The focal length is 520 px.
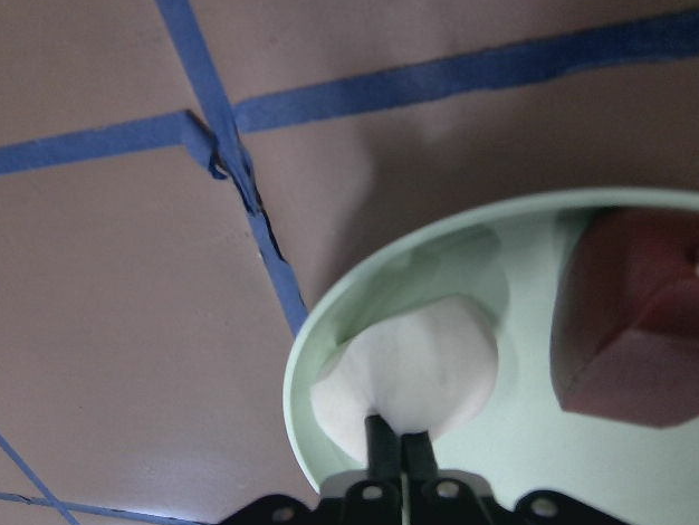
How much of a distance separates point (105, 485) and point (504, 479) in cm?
24.7

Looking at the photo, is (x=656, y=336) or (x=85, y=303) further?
(x=85, y=303)

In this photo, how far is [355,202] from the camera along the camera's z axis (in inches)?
6.30

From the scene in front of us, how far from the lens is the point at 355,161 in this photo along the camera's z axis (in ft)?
0.500

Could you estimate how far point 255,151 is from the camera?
0.524 feet

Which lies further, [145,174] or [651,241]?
[145,174]

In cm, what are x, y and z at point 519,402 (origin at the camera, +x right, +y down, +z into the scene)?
(6.0, 5.0, 18.3)

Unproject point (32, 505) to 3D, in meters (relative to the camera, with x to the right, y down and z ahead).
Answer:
(-0.229, 0.176, 0.374)

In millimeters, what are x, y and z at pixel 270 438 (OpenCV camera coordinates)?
(-37, 84, 246)

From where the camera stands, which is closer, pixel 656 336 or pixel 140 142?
pixel 656 336

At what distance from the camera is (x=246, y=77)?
5.79 inches

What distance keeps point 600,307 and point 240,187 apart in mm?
111

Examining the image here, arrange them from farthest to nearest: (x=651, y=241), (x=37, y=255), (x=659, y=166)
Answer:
(x=37, y=255) → (x=659, y=166) → (x=651, y=241)

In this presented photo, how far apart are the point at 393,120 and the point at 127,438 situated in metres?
0.235

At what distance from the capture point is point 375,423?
0.494 feet

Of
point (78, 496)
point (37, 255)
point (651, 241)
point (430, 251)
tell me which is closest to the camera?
point (651, 241)

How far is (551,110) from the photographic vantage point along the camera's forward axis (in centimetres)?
13.0

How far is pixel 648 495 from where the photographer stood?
191 mm

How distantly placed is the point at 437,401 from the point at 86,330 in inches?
6.58

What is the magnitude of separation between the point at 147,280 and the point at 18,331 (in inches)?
3.72

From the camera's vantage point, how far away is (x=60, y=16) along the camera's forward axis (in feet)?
0.495

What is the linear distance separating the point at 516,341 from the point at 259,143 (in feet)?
0.339

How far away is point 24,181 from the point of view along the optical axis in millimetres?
193
